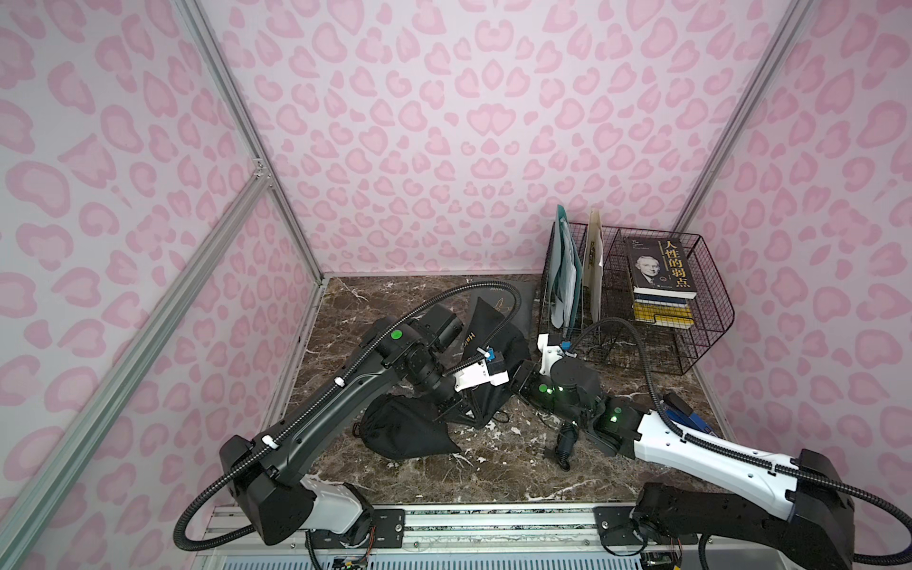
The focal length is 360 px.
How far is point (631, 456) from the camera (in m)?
0.55
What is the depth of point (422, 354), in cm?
50.7
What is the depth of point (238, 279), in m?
0.87
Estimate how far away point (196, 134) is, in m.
0.74
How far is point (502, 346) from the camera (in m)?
0.73
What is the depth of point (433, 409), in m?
0.60
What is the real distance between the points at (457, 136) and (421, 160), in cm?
12.1
